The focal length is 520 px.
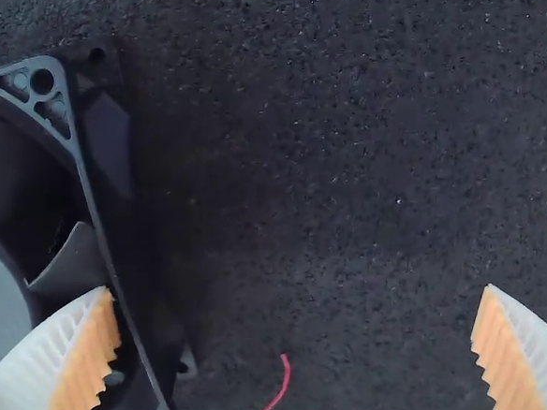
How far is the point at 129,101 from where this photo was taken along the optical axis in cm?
11.1

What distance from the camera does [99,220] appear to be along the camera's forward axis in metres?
0.085

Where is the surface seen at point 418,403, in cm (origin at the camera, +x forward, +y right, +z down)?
(14.3, 4.4, 6.1)

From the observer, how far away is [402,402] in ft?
0.469

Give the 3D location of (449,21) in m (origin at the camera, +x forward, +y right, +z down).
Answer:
(0.102, 0.039, -0.041)

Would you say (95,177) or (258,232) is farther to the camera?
(258,232)

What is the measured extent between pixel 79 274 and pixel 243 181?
1.70 inches

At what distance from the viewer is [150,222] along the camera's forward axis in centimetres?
12.2

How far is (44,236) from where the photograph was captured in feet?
0.322

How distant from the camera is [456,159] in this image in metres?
0.114

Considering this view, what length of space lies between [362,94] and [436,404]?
0.098m

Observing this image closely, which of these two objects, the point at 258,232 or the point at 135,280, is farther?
the point at 258,232

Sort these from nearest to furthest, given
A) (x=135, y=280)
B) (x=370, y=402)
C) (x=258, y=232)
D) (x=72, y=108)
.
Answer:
(x=72, y=108)
(x=135, y=280)
(x=258, y=232)
(x=370, y=402)

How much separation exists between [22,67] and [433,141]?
3.48 inches

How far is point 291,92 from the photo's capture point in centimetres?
11.0

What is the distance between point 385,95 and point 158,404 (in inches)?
3.34

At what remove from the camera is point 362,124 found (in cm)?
11.2

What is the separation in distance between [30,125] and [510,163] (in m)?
0.106

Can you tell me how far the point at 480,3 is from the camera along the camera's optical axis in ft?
0.328

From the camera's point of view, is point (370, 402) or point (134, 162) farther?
point (370, 402)

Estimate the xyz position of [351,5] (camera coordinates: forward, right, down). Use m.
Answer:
(0.102, 0.016, -0.043)

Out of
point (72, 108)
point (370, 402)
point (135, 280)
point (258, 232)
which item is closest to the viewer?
point (72, 108)
